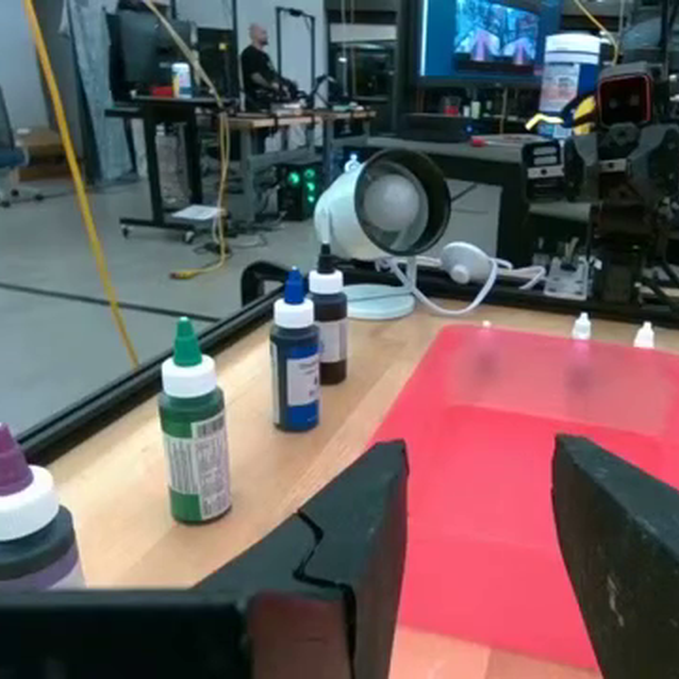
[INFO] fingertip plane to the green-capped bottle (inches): 7.6
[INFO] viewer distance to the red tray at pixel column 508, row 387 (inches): 18.6
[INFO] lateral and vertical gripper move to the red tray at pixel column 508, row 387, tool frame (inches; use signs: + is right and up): [2.3, -5.3]
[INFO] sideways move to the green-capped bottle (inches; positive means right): -5.1
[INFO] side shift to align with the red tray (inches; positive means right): 2.3
